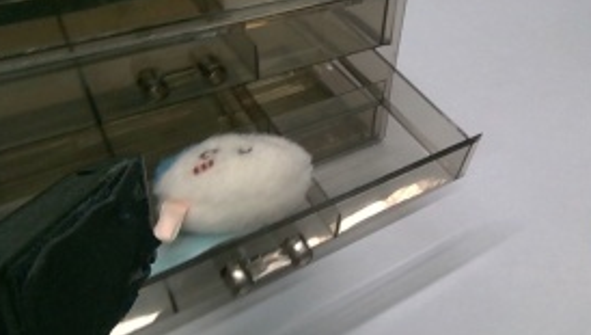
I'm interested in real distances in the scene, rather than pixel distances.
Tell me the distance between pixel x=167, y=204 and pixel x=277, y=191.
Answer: approximately 0.040 meters
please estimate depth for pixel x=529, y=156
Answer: approximately 0.287 meters
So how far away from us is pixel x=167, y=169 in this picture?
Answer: approximately 0.186 meters
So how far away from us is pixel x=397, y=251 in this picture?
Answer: approximately 0.237 meters
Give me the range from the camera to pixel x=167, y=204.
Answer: approximately 0.174 meters
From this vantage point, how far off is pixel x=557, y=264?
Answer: approximately 0.229 meters
